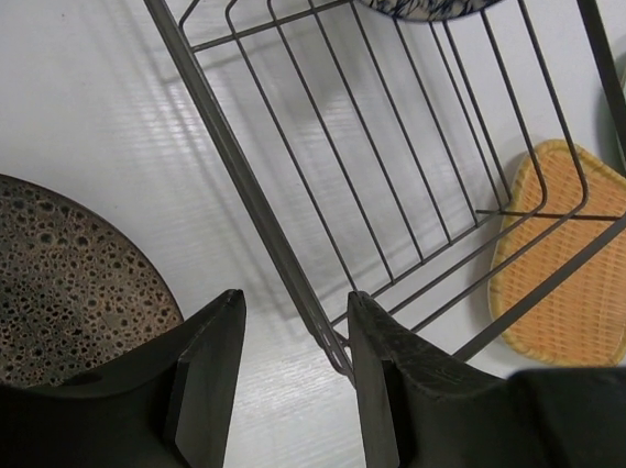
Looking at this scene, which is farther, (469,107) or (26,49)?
(469,107)

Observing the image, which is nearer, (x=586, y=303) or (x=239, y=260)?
(x=239, y=260)

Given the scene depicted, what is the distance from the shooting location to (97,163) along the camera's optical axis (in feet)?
0.825

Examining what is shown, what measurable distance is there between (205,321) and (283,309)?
18.7 centimetres

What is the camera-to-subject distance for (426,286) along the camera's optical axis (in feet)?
1.119

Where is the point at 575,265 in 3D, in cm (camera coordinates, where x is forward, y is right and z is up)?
(25.5, 15.7, -1.9)

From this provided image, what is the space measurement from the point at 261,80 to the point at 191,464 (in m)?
0.257

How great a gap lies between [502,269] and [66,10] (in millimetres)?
349

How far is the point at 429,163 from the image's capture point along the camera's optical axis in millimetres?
349

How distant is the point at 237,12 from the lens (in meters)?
0.288

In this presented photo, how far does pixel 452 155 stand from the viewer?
0.360m

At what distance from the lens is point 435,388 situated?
62 mm

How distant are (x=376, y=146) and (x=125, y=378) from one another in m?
0.284

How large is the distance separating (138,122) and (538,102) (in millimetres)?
349

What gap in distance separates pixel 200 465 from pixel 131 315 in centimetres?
17.3

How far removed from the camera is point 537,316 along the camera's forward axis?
0.381 metres

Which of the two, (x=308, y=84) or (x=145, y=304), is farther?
(x=308, y=84)

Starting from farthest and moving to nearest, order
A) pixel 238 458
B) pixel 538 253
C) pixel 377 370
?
pixel 538 253, pixel 238 458, pixel 377 370

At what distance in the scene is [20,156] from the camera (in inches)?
9.28

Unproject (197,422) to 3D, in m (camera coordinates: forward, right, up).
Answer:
(0.088, -0.024, -0.040)

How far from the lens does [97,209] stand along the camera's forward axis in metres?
0.250

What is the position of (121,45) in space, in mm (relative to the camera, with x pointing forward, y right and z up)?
(259, -115, 113)

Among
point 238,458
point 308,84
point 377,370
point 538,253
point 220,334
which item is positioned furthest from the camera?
point 538,253
